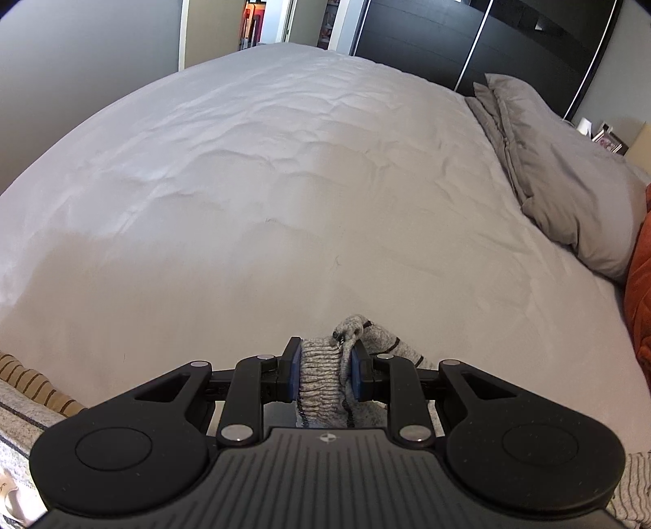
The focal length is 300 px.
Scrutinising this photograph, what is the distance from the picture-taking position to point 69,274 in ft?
0.728

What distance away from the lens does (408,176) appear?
1.518ft

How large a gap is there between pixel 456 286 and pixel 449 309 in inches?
1.52

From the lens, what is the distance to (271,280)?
27.9 cm

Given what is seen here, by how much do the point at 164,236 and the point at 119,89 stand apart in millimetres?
1528

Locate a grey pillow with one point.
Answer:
[562,178]

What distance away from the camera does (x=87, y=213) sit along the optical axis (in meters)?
0.273

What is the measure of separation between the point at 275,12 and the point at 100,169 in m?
3.377

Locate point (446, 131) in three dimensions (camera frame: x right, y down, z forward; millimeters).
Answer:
(299, -350, 674)

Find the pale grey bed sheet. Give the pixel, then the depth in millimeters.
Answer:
[264, 195], 351 millimeters

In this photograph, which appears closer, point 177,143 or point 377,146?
point 177,143

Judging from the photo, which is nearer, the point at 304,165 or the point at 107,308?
the point at 107,308

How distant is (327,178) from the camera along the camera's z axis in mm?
404

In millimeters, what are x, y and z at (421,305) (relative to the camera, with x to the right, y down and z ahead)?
(95, 37, 302)

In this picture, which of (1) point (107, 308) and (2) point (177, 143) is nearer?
(1) point (107, 308)

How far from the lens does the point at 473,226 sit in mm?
422

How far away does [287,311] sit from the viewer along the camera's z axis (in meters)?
0.263

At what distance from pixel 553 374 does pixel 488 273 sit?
0.532 ft

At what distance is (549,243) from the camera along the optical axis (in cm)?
46.8
